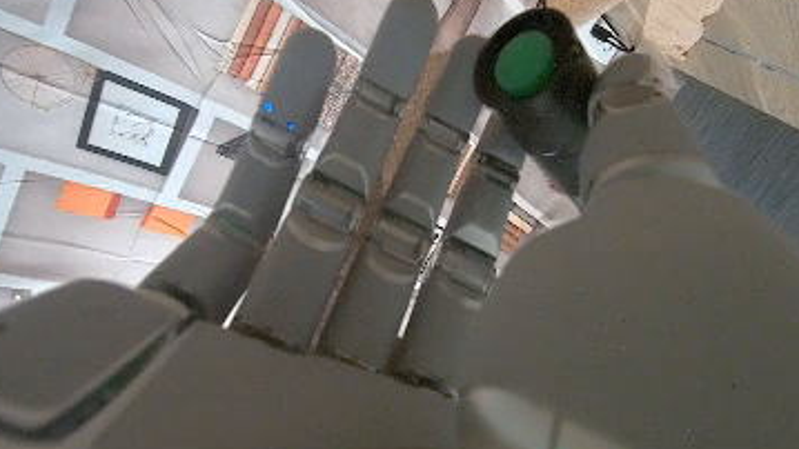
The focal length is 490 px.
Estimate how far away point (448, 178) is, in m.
0.133
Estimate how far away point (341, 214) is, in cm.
11.9
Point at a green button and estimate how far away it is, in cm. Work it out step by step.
Location: (524, 67)
Edge pixels: (506, 45), (546, 84)
Size in the image = sqrt((546 - 506)**2 + (84 - 45)**2) = 56 px
Actual size ~ 1.4 cm
Distance = focal length * actual size / size in the image = 490 * 1.4 / 56 = 12.2 cm
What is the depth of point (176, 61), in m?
0.590
